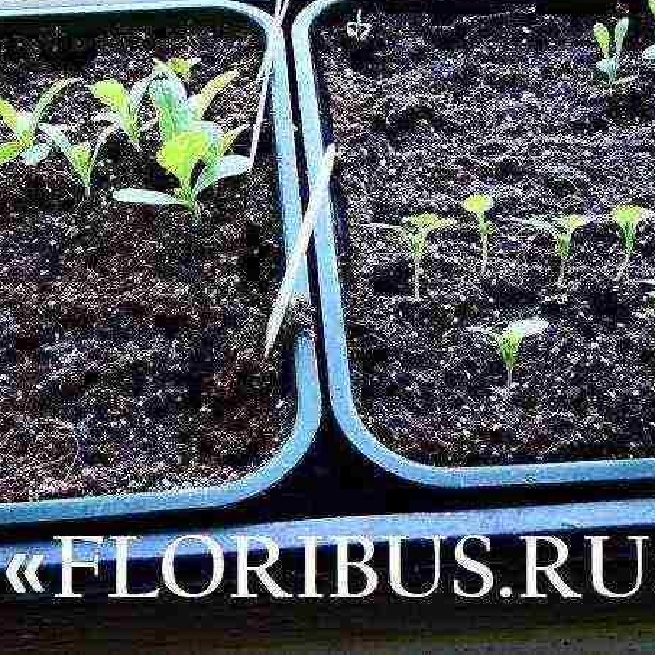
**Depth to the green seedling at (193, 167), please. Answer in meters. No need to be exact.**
Around 0.56 m

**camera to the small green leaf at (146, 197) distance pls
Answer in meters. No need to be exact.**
Around 0.55 m

